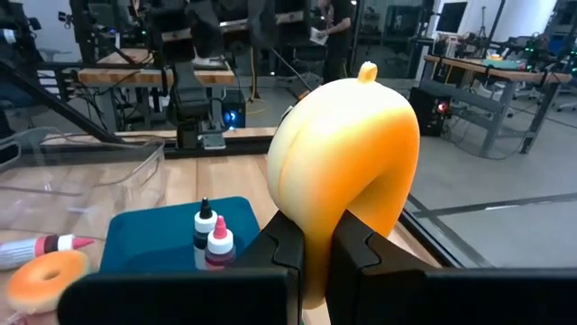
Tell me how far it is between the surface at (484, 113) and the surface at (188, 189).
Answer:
about 366 cm
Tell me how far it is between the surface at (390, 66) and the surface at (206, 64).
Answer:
about 446 cm
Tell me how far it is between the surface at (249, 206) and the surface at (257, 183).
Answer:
about 19 cm
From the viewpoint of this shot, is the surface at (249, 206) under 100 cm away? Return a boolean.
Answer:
true
